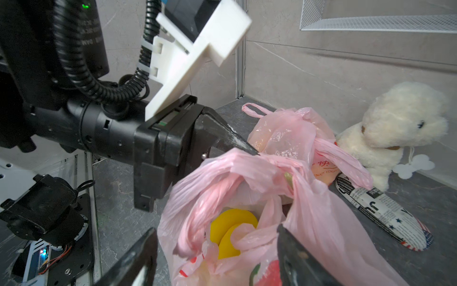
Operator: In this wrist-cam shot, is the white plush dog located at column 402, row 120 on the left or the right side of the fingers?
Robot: Right
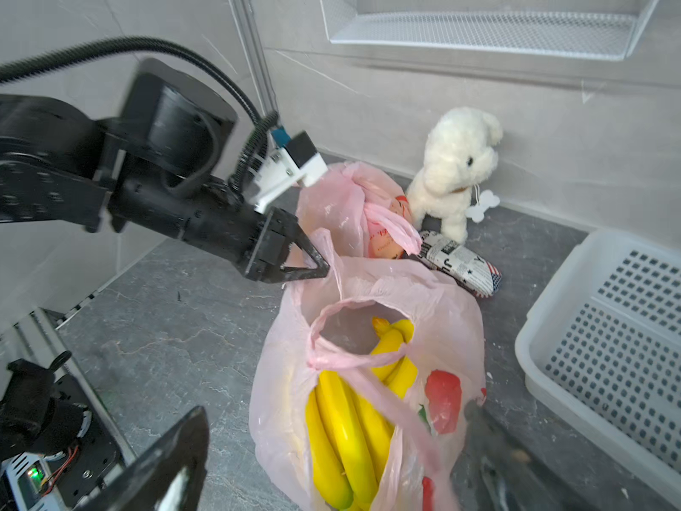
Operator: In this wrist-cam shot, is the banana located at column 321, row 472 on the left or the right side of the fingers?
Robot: Left
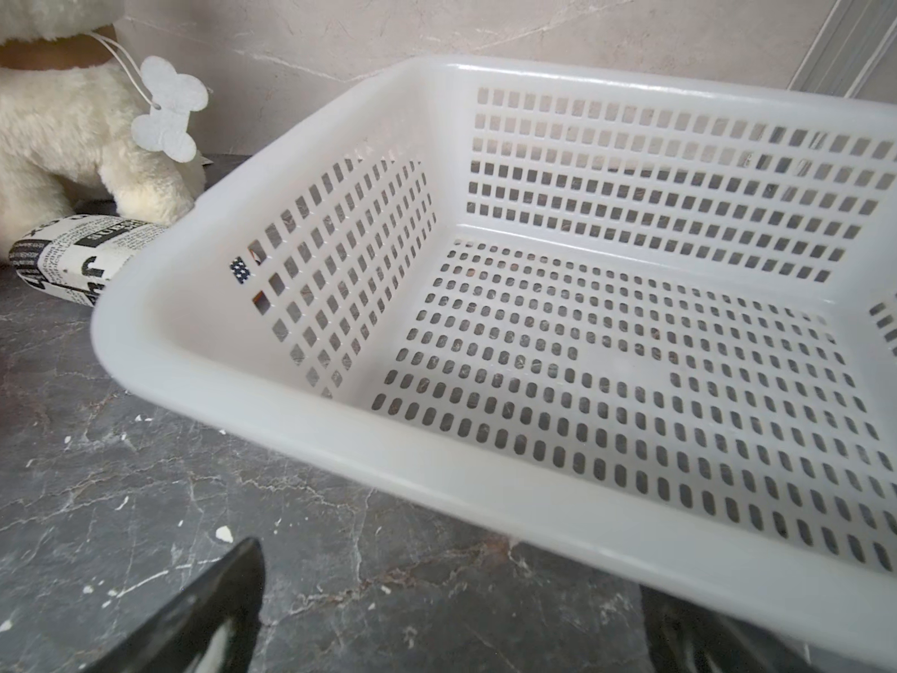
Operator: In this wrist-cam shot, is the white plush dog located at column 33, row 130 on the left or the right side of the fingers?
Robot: Left
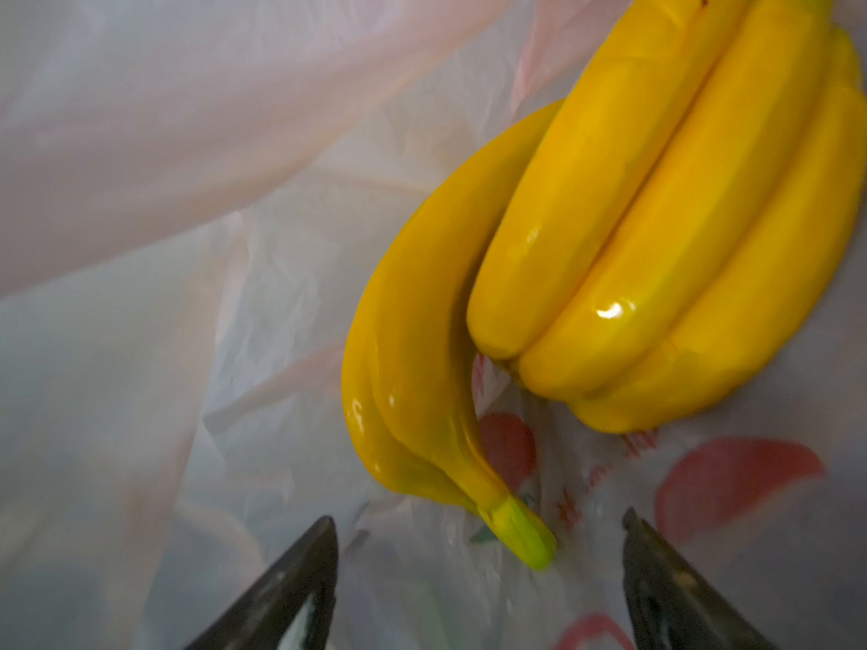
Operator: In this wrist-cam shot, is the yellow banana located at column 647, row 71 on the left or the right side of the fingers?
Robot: Right
